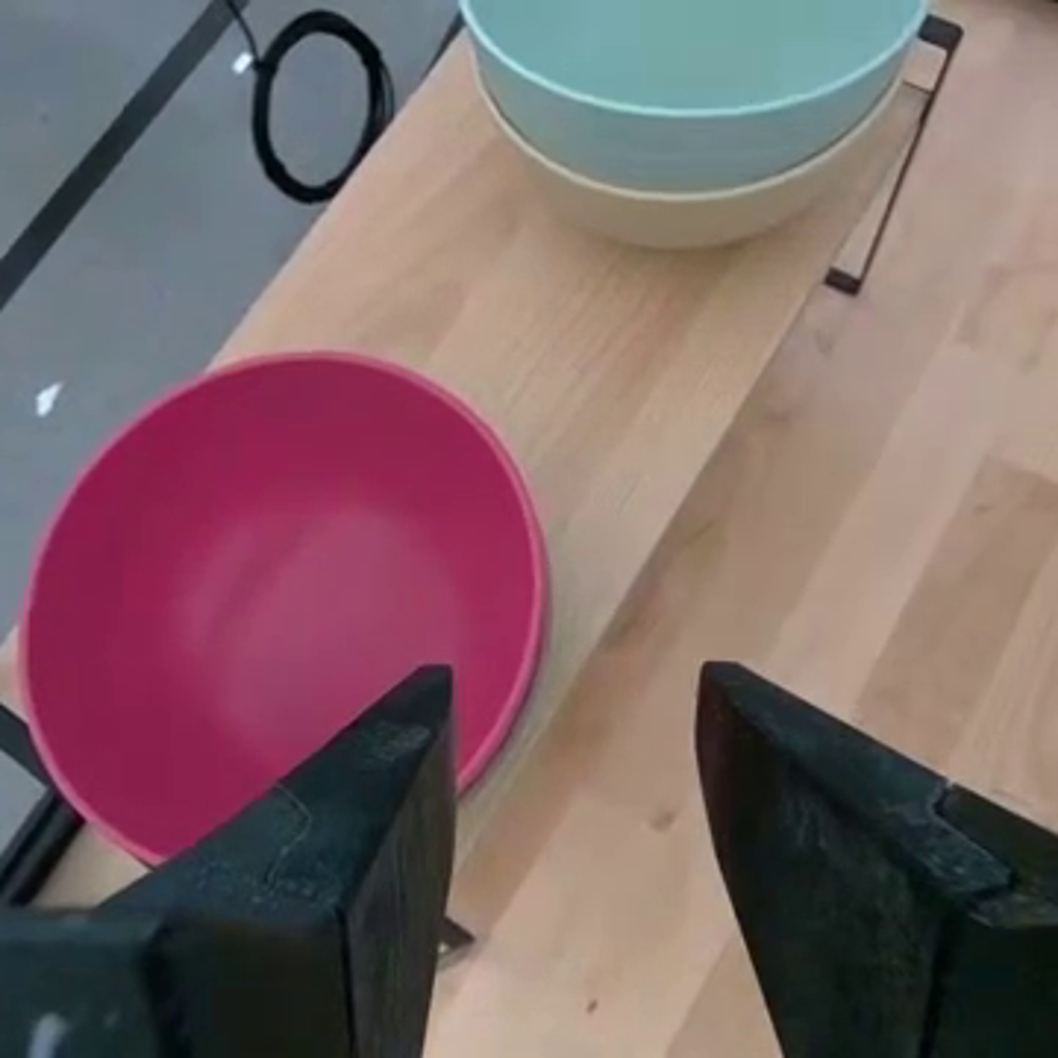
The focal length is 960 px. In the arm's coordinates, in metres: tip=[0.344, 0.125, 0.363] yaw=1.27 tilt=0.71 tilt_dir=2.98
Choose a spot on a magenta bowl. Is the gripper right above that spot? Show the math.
Magenta bowl: at (286, 598)
Spot straight below the gripper: (627, 840)
Error right in the image ≈ -0.105 m
Error up in the image ≈ 0.067 m
Image right, in the arm's axes = (cos(yaw), sin(yaw)) = (cos(1.27), sin(1.27)) = (0.296, 0.955)
Image up, in the arm's axes = (-sin(yaw), cos(yaw)) = (-0.955, 0.296)
Move = error right × image right + error up × image up = -0.105 × (0.296, 0.955) + 0.067 × (-0.955, 0.296) = (-0.095, -0.080) m
Target = tip + move = (0.344, 0.125) + (-0.095, -0.080) = (0.249, 0.045) m
Length of the move = √((-0.095)² + (-0.080)²) = 0.124 m
Lined up (within 0.02 m)? 0.124 ≥ 0.02, so no
